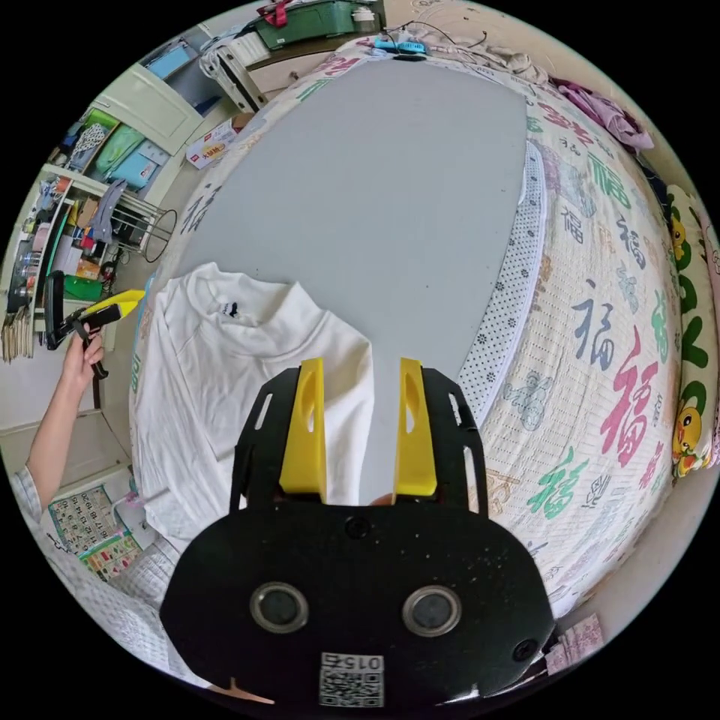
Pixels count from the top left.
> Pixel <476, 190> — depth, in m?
approx. 0.182 m
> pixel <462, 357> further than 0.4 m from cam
no
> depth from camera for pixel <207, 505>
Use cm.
approx. 25.5 cm
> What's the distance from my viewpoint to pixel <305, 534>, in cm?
approx. 4.2 cm
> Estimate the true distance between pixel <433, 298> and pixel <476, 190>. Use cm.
approx. 16.2 cm
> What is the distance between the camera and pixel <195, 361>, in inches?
approx. 9.6 in
